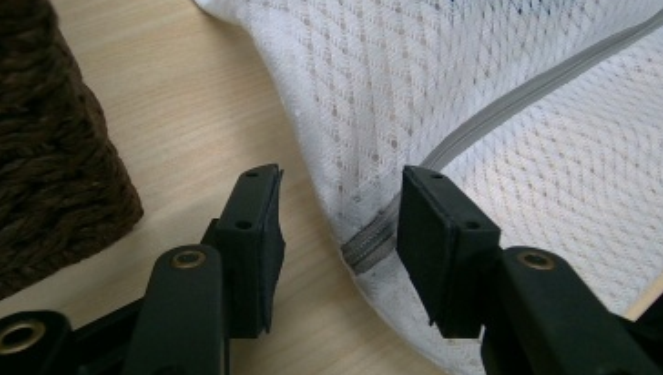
What distance separates the point at column 155, row 195 from the camera in cm? Answer in a sentence.
The point at column 155, row 195 lies at roughly 12.6 cm from the camera.
How far from the camera would you say the point at column 17, row 153 is in cm? Answer in a sentence.
Looking through the camera, the point at column 17, row 153 is about 6.5 cm away.
Need to know the nearer one: the point at column 396, row 139 or the point at column 516, row 68. Answer in a sentence.
Between the point at column 516, row 68 and the point at column 396, row 139, the nearer to the camera turns out to be the point at column 396, row 139.
What's the distance from my viewpoint to the point at column 469, row 33 in cm? Answer in a sentence.
Seen from the camera, the point at column 469, row 33 lies at a depth of 14.8 cm.
Which one is closer up, the point at column 541, row 268 or the point at column 186, row 2? Answer in a sentence.
Of the point at column 541, row 268 and the point at column 186, row 2, the shallower in depth is the point at column 541, row 268.
What is the distance between the point at column 516, row 68 and the point at column 17, row 153, measured point to point in cm? Answer in a sentence.
The point at column 516, row 68 and the point at column 17, row 153 are 17.4 cm apart.
